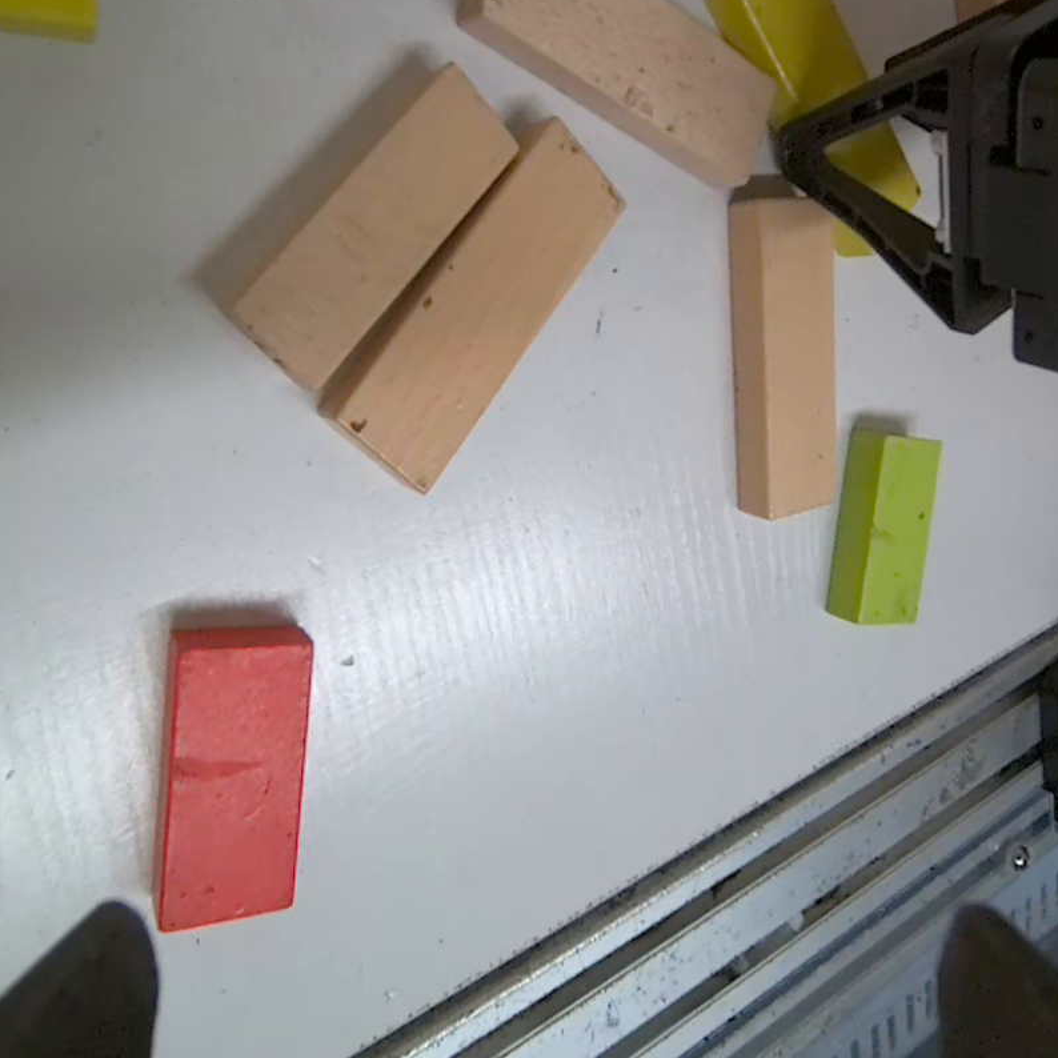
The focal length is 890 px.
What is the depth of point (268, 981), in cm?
22.0
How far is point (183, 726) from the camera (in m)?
0.190
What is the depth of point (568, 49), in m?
0.216
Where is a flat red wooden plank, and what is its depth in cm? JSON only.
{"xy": [235, 774], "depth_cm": 19.6}
